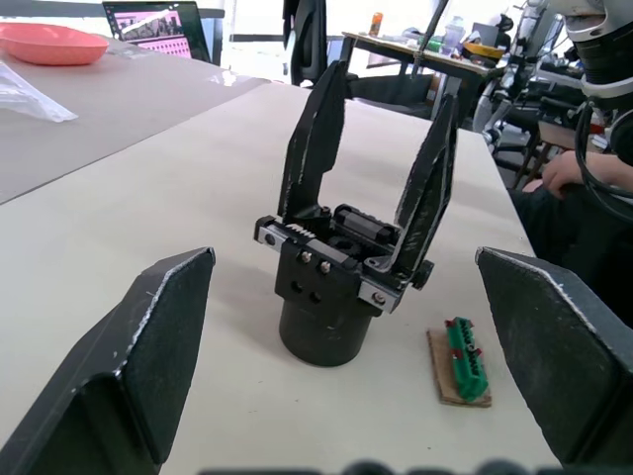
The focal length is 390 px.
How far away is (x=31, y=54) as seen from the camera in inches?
20.06

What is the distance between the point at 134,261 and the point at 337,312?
0.444ft

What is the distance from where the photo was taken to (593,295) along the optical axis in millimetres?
69

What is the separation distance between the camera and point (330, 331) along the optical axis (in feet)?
0.615

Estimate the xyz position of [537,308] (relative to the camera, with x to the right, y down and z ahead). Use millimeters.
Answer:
(43, 14, 75)

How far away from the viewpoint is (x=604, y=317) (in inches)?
2.54

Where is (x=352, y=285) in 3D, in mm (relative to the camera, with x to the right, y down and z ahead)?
(15, 21, 166)

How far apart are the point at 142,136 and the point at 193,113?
10.3 centimetres

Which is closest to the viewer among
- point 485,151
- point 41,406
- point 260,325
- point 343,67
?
point 41,406

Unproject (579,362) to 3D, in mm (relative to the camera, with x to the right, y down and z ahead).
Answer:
(44, 21, 65)

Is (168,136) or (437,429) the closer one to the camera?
(437,429)

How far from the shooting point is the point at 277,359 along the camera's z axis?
20.1 centimetres

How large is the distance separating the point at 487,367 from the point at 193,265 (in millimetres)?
192

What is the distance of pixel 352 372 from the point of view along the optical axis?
20.2 centimetres

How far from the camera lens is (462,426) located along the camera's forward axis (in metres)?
0.183

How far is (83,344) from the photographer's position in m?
0.062

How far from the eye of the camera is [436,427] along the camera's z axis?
7.10 inches

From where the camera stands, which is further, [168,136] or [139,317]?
[168,136]

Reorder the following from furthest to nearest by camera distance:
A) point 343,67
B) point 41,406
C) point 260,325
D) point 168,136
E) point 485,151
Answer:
point 485,151 → point 168,136 → point 260,325 → point 343,67 → point 41,406

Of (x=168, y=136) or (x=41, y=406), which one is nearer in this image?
(x=41, y=406)

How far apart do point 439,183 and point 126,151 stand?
0.316m

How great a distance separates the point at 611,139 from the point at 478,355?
9.27 inches

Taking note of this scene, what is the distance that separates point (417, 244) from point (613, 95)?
9.96 inches
